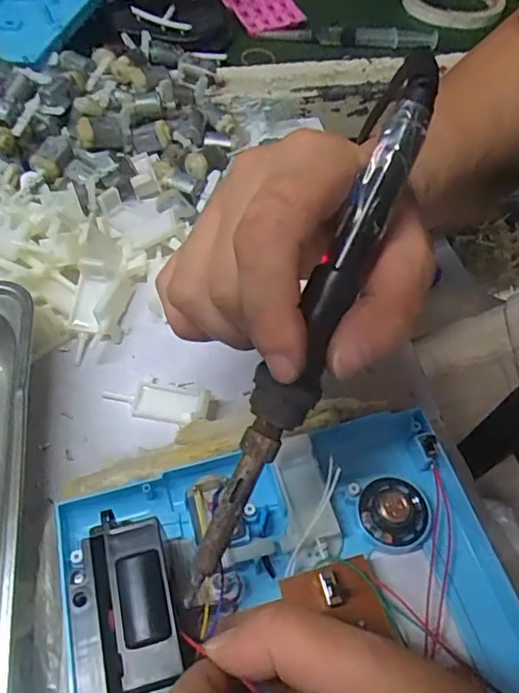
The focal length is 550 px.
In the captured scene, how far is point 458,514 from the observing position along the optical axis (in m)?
0.23

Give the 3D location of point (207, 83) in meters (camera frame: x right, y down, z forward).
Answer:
(-0.040, -0.202, 0.419)

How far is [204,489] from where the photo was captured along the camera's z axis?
0.22m

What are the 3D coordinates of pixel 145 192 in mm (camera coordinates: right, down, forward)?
(-79, -106, 377)

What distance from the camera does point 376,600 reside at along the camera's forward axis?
8.10 inches

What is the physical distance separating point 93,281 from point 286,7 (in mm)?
371

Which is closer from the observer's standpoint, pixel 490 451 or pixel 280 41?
pixel 490 451

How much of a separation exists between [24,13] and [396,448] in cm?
47.0

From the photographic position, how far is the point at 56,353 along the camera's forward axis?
0.31 meters

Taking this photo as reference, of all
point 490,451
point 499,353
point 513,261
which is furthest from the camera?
point 513,261

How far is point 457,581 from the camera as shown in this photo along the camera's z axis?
21.9cm

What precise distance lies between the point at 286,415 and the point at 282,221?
0.06 metres

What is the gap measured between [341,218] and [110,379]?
172 mm

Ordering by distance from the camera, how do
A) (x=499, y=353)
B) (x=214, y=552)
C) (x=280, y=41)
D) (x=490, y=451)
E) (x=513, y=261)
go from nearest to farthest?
(x=214, y=552) < (x=490, y=451) < (x=499, y=353) < (x=280, y=41) < (x=513, y=261)

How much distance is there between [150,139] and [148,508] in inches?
10.76

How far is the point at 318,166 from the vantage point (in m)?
0.17

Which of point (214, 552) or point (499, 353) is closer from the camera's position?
point (214, 552)

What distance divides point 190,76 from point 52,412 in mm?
286

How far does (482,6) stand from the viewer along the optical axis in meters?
0.54

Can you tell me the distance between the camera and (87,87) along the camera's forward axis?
415 mm

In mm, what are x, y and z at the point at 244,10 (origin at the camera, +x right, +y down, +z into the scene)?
(-13, -307, 501)

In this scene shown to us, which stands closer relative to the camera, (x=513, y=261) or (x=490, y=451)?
(x=490, y=451)

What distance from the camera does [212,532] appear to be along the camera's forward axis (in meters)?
0.18
